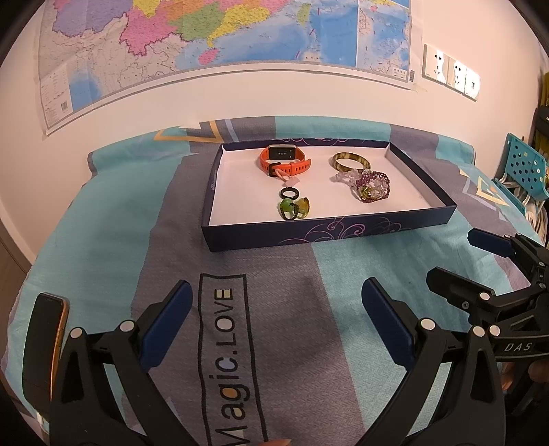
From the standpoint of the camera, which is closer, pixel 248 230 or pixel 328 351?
pixel 328 351

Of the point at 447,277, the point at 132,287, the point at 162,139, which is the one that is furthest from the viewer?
the point at 162,139

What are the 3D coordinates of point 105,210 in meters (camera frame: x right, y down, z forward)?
(-0.254, -0.015, 0.236)

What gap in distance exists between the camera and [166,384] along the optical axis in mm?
98

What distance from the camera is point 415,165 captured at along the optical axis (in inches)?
10.74

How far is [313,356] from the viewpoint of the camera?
12.3cm

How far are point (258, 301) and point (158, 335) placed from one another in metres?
0.098

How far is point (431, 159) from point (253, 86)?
0.391 meters

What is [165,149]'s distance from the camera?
1.188ft

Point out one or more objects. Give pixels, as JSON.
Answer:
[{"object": "phone", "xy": [46, 343]}]

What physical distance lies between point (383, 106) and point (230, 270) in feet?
1.453

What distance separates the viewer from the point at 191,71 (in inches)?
11.48

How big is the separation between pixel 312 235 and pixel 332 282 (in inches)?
1.87

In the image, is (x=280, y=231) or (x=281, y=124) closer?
(x=280, y=231)

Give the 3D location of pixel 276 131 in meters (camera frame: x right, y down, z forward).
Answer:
(0.000, -0.169, 0.373)

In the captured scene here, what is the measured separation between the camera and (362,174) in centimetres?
26.8

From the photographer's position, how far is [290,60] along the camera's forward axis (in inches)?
11.86

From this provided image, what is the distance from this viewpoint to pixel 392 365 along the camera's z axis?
11.0 centimetres
